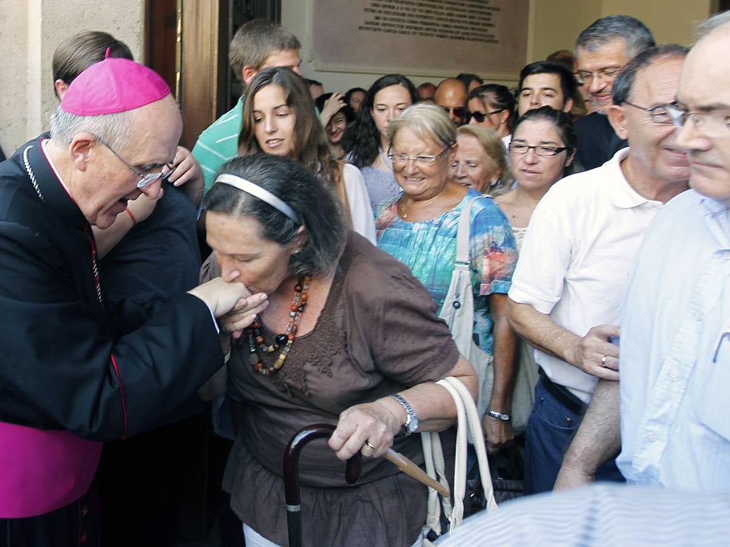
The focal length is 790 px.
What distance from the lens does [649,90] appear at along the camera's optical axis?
2.42 m

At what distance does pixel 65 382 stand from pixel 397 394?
85 centimetres

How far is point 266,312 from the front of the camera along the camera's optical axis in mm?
2289

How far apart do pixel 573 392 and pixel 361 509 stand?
82cm

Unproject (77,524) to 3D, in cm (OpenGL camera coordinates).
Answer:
(-77, -68, -213)

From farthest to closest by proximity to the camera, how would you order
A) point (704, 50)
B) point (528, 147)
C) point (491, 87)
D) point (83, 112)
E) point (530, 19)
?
point (530, 19) → point (491, 87) → point (528, 147) → point (83, 112) → point (704, 50)

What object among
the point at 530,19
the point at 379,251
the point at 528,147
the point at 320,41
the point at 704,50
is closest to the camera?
the point at 704,50

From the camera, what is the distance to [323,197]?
2275 mm

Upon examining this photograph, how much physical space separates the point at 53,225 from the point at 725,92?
1507 millimetres

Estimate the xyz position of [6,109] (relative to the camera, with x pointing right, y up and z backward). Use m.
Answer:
(-1.69, 0.77, -3.73)

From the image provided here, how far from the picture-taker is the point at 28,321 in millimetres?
1740

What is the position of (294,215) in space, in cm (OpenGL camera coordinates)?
(-19, 16, -216)

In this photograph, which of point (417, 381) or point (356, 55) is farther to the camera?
point (356, 55)

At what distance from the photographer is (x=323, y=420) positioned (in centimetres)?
221

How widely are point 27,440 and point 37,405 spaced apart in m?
0.16

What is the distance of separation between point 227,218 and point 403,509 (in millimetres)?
946

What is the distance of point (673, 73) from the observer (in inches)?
95.0

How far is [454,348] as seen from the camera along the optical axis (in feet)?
7.49

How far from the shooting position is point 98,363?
6.01 ft

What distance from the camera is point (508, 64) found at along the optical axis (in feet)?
31.1

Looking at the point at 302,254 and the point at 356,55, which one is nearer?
the point at 302,254

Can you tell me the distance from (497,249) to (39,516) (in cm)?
191

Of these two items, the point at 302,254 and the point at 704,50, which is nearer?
the point at 704,50
